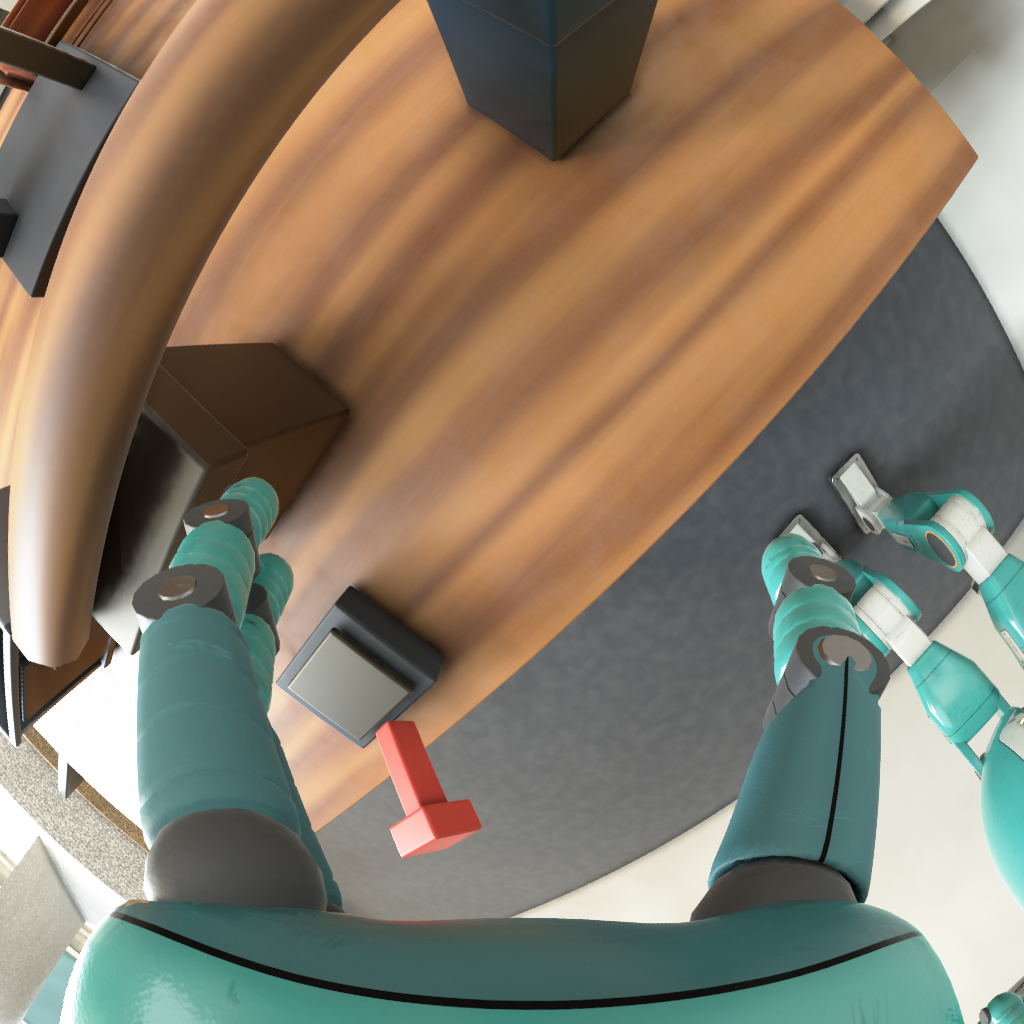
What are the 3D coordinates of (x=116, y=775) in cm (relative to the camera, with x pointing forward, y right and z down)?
(38.7, -45.2, 30.1)

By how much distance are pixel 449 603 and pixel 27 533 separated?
209 millimetres

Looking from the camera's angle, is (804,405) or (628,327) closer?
(628,327)

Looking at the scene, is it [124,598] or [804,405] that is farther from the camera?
[804,405]

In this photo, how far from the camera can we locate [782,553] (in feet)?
0.385

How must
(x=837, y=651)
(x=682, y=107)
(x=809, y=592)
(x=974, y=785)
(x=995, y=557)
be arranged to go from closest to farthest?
(x=837, y=651), (x=809, y=592), (x=682, y=107), (x=995, y=557), (x=974, y=785)

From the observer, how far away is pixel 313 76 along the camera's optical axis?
6.4 cm

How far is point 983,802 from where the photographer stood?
357 mm

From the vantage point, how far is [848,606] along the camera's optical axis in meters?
0.091

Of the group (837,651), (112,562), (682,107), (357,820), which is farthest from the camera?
(357,820)

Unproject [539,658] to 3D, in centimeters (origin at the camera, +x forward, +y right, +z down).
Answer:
(120.9, 6.9, 36.6)

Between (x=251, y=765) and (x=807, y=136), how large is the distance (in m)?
0.315

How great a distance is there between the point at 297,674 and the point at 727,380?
0.922 feet

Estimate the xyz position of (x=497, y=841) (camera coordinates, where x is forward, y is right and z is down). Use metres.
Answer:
(1.472, -0.050, 1.143)

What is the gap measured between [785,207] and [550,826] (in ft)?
5.630

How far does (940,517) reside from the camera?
60.6 cm

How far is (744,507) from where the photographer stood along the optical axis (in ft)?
3.438

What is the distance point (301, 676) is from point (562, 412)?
205 mm

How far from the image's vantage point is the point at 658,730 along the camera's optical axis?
1.260 meters

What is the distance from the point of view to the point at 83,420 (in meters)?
0.082

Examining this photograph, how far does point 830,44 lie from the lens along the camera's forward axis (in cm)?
15.0

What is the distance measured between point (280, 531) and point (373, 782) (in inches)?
7.95
